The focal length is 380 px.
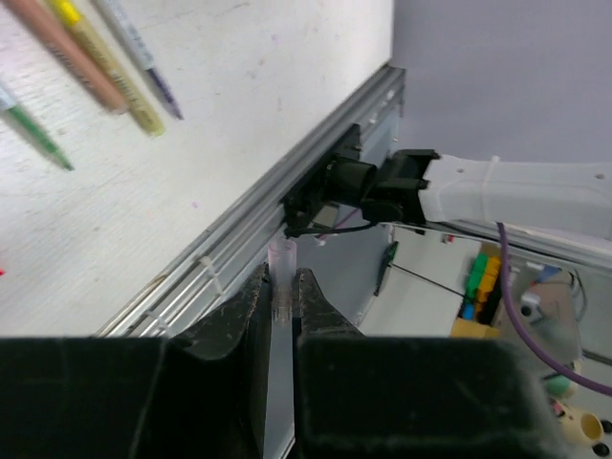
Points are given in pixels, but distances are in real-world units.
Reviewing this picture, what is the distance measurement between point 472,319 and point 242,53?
2.854 meters

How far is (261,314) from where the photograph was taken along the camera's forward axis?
3.74 inches

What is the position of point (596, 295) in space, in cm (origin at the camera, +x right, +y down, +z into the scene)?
(212.7, 44.9, 265.4)

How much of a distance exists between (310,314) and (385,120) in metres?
0.639

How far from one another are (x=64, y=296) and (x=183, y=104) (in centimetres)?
15.7

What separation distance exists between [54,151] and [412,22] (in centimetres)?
59.1

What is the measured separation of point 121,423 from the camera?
0.099 ft

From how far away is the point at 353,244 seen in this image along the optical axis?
0.736 meters

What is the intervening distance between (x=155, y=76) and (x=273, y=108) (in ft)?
0.490

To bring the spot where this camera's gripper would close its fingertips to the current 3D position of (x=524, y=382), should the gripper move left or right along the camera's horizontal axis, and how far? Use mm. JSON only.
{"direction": "right", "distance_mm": 25}

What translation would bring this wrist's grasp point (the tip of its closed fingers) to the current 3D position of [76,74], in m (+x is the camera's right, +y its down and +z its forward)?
(-0.117, -0.104, 0.055)

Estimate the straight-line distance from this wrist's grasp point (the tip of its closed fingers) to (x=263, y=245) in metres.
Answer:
0.294

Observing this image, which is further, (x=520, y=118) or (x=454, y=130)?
(x=454, y=130)

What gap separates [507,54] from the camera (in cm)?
56.8

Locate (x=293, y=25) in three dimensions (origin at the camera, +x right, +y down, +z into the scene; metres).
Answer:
(-0.006, -0.202, 0.363)

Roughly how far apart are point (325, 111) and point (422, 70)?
11.12 inches

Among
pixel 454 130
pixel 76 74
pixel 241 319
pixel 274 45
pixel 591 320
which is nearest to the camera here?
pixel 241 319

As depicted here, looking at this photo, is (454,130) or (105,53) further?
(454,130)

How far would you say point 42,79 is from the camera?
0.195 m

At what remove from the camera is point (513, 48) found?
0.559 meters

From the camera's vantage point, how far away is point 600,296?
264.7 centimetres

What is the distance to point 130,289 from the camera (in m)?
0.288

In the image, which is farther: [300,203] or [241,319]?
[300,203]

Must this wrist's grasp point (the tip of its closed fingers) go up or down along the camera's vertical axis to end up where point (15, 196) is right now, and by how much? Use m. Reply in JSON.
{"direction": "up", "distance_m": 0.037}

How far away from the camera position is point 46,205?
0.215m

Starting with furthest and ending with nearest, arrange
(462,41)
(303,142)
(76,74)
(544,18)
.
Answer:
(462,41), (544,18), (303,142), (76,74)

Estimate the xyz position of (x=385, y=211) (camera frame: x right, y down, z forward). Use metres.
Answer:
(0.102, -0.025, 0.442)
